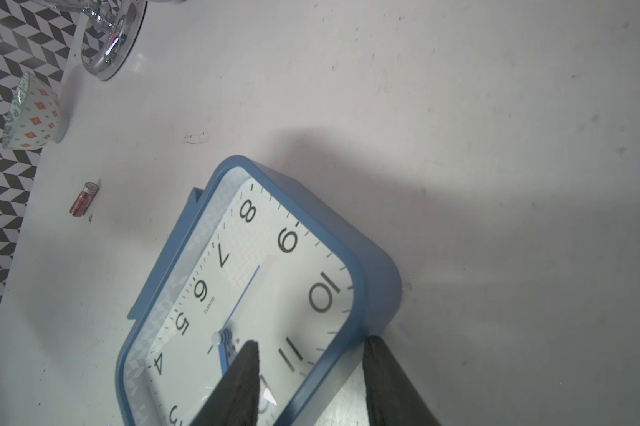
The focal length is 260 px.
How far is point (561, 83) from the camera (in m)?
0.093
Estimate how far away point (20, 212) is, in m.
0.512
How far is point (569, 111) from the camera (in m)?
0.090
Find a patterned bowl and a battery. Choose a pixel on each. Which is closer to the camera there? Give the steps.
Patterned bowl: pixel (30, 119), depth ≈ 37.7 cm
Battery: pixel (83, 198), depth ≈ 29.8 cm
Compare the depths: 29.8 < 37.7
Closer: battery
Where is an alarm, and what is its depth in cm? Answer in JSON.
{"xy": [267, 268], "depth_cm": 12.5}
